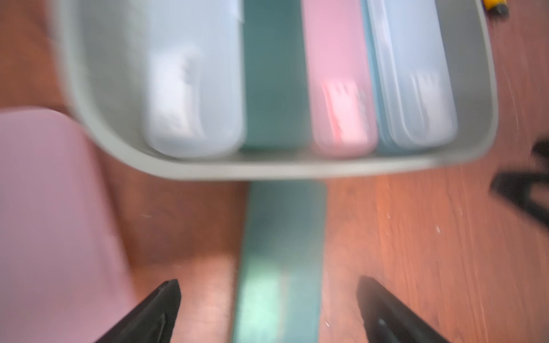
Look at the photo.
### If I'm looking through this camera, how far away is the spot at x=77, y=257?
14 cm from the camera.

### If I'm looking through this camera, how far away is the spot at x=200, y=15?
15 cm from the camera.

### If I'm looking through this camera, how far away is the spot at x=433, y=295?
22 cm from the camera.

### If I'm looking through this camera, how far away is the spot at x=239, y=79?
15 cm from the camera.

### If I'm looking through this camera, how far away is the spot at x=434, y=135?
19 cm from the camera.

